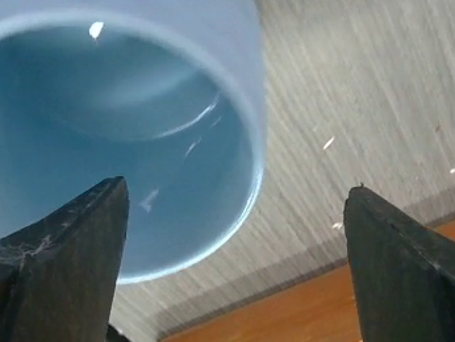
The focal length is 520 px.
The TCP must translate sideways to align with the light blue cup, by 6 cm left.
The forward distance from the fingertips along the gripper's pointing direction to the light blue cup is 7 cm.
